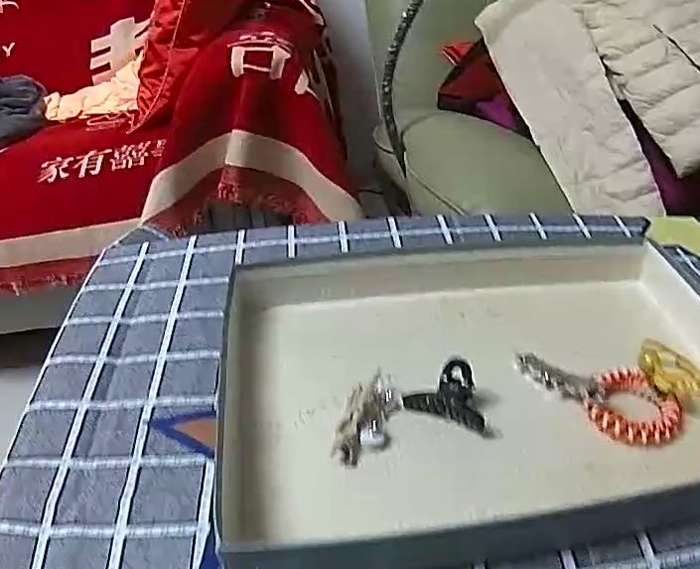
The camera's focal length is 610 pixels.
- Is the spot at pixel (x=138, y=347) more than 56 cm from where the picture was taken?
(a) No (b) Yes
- (a) No
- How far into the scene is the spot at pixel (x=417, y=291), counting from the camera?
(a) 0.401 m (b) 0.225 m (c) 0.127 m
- (a) 0.401 m
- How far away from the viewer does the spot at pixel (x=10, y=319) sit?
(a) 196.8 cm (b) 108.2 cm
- (b) 108.2 cm
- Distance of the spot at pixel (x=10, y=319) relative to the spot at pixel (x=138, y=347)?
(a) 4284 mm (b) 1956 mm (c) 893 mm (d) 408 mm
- (c) 893 mm
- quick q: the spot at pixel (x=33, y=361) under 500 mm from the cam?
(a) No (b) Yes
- (a) No
